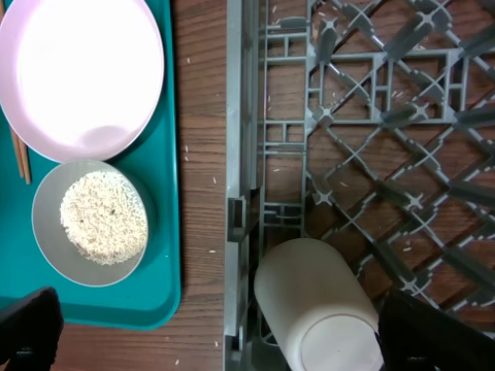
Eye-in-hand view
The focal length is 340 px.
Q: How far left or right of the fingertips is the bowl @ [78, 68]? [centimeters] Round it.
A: left: 14 centimeters
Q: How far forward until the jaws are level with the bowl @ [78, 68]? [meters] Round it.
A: 0.28 meters
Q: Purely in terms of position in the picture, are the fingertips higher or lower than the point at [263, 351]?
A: higher
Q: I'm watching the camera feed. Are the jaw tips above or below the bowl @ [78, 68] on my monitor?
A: below
